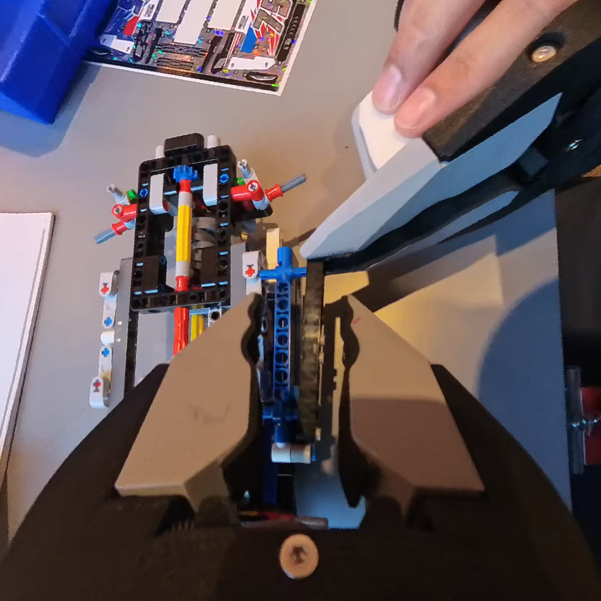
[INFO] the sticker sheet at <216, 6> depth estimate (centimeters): 29.1
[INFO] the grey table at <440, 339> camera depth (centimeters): 19.9
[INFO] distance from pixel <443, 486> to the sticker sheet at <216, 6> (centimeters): 37.1
